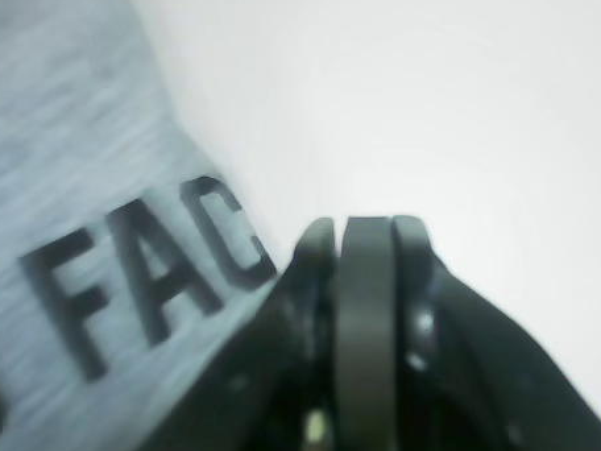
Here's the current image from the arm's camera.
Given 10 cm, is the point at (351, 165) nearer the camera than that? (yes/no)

No

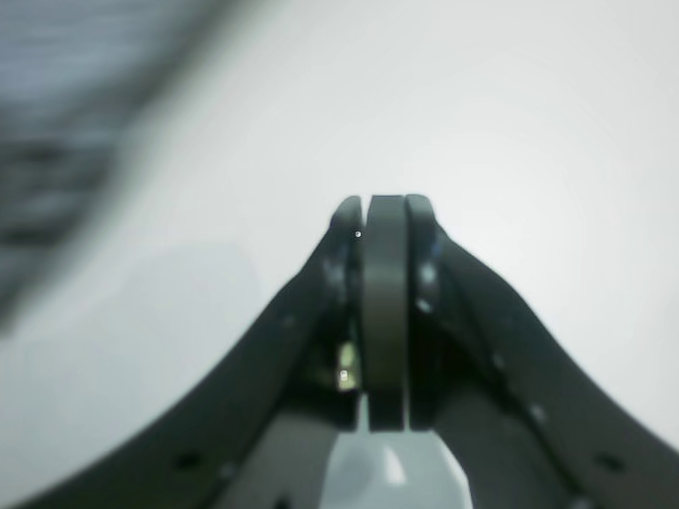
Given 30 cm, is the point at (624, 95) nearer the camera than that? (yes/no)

Yes

